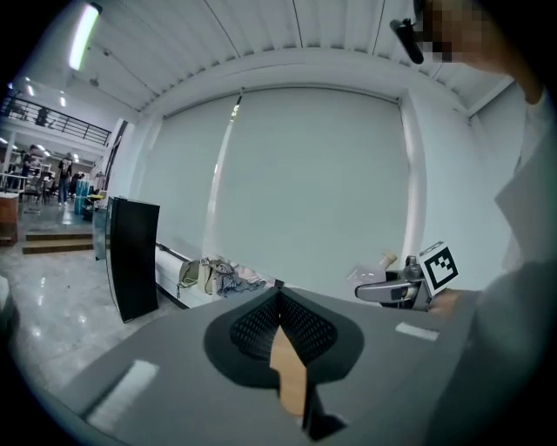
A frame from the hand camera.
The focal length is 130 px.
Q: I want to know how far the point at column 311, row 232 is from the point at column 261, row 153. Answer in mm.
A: Around 806 mm.
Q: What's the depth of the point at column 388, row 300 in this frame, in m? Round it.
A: Around 0.15 m.
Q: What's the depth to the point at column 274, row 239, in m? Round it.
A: Around 1.05 m.
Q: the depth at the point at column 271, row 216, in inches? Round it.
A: Around 42 in.
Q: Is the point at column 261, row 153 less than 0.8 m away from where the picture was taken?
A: No.
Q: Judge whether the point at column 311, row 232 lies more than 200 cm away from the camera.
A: No.
